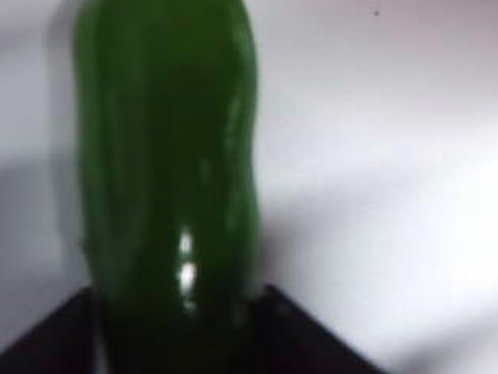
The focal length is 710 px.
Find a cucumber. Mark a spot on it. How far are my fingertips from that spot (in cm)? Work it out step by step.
Where the fingertips would meet: pixel (178, 311), depth ≈ 13.3 cm
Cucumber: pixel (172, 183), depth ≈ 11.5 cm
Ahead = object depth − fingertip depth = 11.5 − 13.3 = -1.8 cm
Right of the fingertips ≈ -0.1 cm
Down from the fingertips ≈ -2.4 cm
Total distance = √(ahead² + right² + down²) = √((-1.8)² + (-0.1)² + (-2.4)²) = 3.0 cm
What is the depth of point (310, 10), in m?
0.145
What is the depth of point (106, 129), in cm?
11.9
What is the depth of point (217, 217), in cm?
11.6
